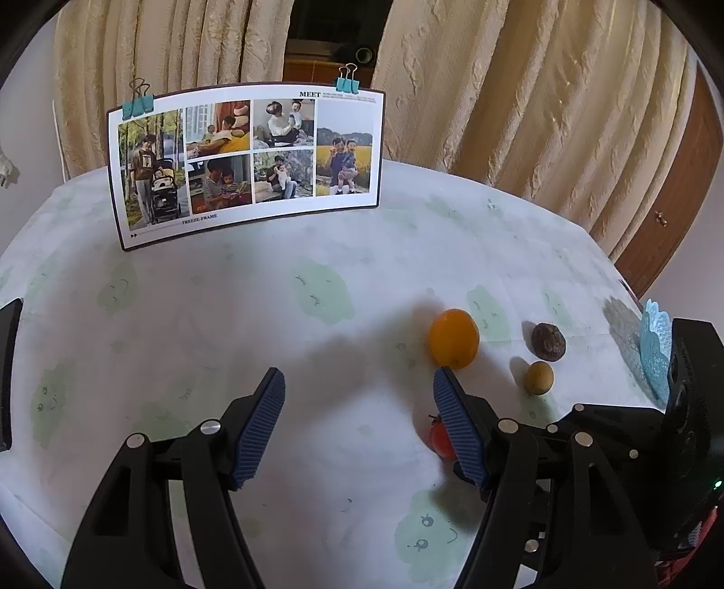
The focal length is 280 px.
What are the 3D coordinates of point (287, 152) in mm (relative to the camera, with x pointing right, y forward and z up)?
(-71, 242, 146)

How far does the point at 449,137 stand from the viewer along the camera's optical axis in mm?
494

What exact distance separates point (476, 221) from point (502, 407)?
0.890 ft

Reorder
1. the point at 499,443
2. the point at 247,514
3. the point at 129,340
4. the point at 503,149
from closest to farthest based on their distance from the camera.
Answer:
the point at 499,443
the point at 247,514
the point at 129,340
the point at 503,149

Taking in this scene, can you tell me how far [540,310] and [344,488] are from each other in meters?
0.265

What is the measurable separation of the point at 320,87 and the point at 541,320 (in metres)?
0.331

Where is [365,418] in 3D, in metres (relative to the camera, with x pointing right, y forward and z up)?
(0.004, 0.157, -0.071)

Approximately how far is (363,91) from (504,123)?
1.452 ft

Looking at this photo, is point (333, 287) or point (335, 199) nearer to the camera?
point (333, 287)

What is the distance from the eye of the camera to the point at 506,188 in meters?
0.662

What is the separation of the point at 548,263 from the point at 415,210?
21.5 cm

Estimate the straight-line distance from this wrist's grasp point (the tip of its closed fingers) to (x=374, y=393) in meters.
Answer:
0.047

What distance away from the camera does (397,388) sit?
0.174 m

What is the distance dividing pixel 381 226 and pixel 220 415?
0.791 feet

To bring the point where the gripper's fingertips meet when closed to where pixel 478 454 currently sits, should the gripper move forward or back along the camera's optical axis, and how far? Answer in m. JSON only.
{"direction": "back", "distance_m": 0.064}

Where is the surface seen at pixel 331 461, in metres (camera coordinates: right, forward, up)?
(-0.015, 0.136, -0.089)

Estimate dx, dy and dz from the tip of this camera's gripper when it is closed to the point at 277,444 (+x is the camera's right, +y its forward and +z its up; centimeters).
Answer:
(-4.5, 0.6, -4.5)

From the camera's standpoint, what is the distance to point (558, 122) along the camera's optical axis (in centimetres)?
45.4

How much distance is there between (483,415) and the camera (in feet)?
0.262

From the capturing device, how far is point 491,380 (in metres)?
0.191

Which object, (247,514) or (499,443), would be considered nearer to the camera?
(499,443)

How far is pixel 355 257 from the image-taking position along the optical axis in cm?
25.4

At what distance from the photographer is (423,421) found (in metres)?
0.162

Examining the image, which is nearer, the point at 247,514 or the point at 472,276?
the point at 247,514

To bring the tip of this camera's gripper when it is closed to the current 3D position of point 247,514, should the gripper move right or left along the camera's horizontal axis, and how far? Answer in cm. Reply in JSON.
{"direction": "left", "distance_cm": 5.8}

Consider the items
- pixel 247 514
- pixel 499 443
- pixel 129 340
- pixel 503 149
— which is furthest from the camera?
pixel 503 149

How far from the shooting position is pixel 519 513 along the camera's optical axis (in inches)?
1.57
